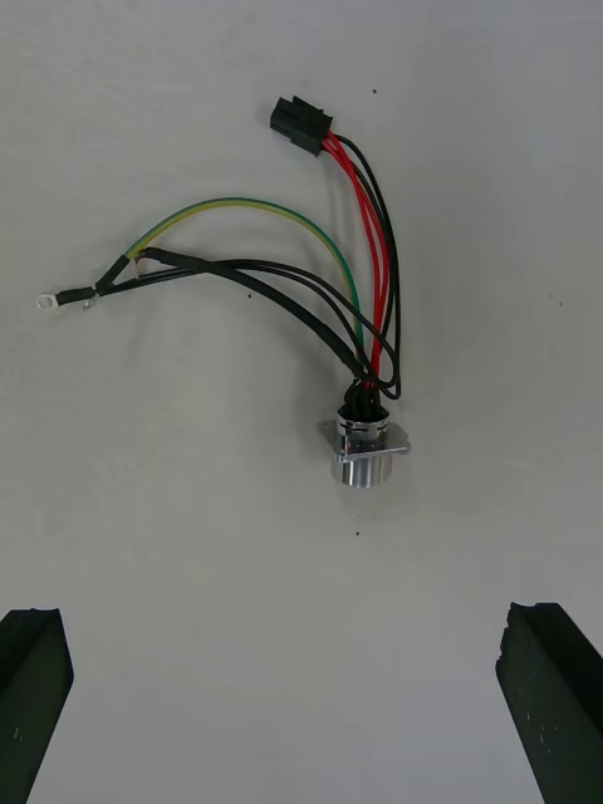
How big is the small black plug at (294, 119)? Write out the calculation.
Real size ≈ 2.3 cm
Edges: (275, 109), (324, 135)
Size in the image = sqrt((324 - 275)^2 + (135 - 109)^2) = 55 px
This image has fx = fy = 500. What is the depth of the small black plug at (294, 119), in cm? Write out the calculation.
Distance from the camera = focal length * real size / size in the image = 500 * 2.3 / 55 = 20.9 cm
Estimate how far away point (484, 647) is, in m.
0.22
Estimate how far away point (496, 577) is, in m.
0.22
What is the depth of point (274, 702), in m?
0.22
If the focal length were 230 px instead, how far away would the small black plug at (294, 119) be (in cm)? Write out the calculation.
Distance from the camera = focal length * real size / size in the image = 230 * 2.3 / 55 = 9.6 cm
